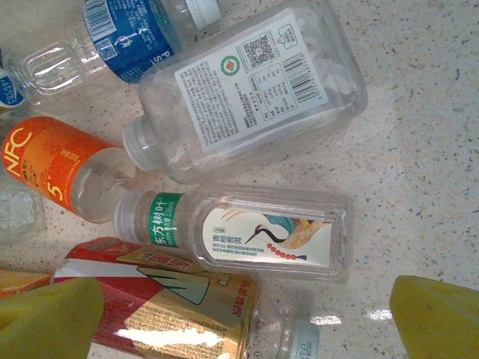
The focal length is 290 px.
As seen from the wrist camera, should the orange NFC bottle at (75, 168) be pushed left or right so that it lines up with the gripper?
Answer:
right
Is the orange-label bottle at (46, 151) currently positioned left of the claw?
Answer:
yes
Is 200mm forward too far, in the sense that the gripper's fingertips would go past the orange NFC bottle at (75, 168)?
Answer:
yes
